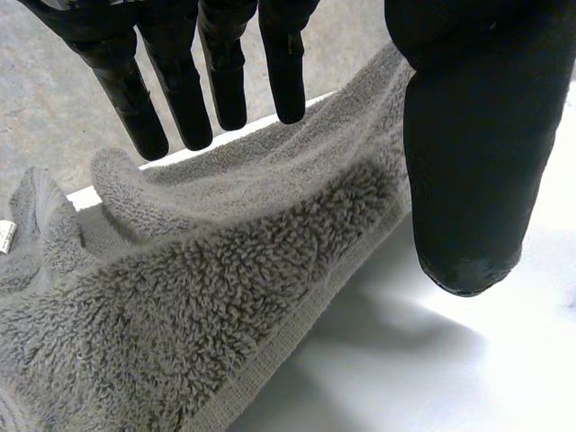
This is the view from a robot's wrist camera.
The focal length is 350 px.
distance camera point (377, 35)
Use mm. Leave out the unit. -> 910
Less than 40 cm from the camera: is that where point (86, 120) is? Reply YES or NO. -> NO
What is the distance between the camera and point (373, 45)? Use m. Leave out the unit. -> 0.909
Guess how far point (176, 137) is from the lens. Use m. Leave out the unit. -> 0.677
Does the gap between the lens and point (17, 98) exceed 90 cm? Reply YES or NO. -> NO
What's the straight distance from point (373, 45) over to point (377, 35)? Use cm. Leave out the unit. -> 2.9
